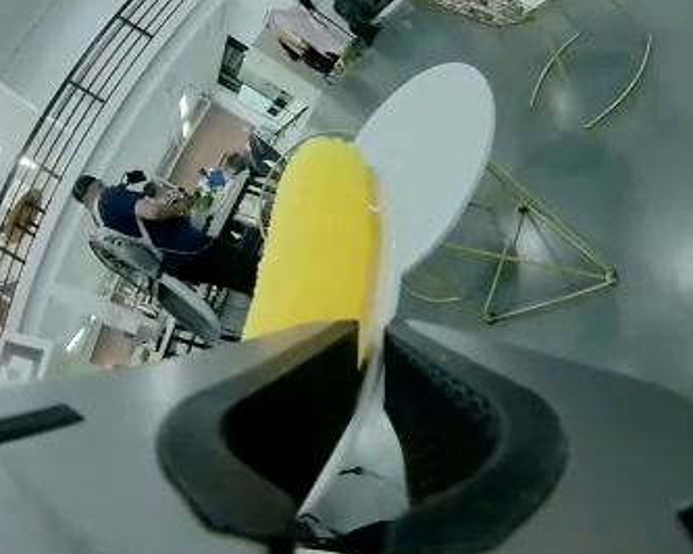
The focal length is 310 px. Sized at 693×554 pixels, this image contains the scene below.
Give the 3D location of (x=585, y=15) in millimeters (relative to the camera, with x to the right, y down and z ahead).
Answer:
(1076, -1075, 824)

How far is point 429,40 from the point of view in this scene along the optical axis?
2144mm

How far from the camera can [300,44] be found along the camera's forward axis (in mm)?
3934

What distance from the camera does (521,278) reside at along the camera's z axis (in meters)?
0.947

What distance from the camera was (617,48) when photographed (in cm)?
70.9

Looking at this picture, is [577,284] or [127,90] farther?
[127,90]

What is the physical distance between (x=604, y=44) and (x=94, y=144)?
17.912 ft

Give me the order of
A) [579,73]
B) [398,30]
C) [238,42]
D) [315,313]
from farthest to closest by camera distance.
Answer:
[238,42]
[398,30]
[579,73]
[315,313]

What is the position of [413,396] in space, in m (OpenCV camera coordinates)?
(0.020, 0.039, 0.103)

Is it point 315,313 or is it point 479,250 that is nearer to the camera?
point 315,313

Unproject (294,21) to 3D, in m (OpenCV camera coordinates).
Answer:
(-0.864, -3.608, 3.543)

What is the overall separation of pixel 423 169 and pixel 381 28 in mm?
4393

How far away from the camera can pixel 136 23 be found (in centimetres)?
334.4

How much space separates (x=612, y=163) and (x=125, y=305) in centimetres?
563.9

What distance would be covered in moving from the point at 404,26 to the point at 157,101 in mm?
3988

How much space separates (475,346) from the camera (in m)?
0.095

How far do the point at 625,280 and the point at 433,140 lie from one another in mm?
662

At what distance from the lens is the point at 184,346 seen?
8.957ft

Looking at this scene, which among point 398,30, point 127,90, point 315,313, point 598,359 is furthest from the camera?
point 127,90

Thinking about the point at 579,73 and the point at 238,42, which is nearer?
the point at 579,73

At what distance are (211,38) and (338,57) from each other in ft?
8.296

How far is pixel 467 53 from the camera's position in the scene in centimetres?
158.1

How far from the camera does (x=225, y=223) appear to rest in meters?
2.216
